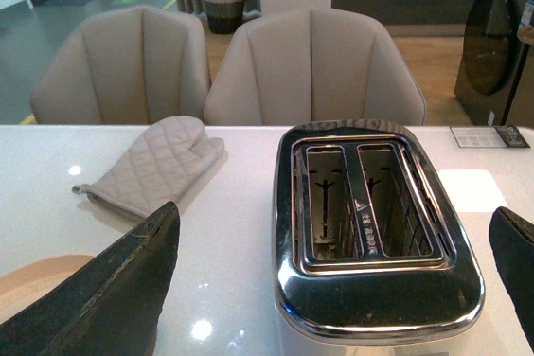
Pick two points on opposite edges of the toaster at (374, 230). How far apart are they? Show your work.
True size ≈ 15.3 cm
Edges: (273, 241), (460, 222)
Size in the image = √((460 - 273)² + (241 - 222)²) = 188 px
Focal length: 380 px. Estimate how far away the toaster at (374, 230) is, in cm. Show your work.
Depth = focal length · true size / size in the image = 380 · 15.3 / 188 = 30.9 cm
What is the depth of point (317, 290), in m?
0.256
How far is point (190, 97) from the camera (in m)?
0.894
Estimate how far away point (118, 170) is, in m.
0.611
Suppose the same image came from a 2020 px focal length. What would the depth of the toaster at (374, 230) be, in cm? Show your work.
Depth = focal length · true size / size in the image = 2020 · 15.3 / 188 = 164.4 cm
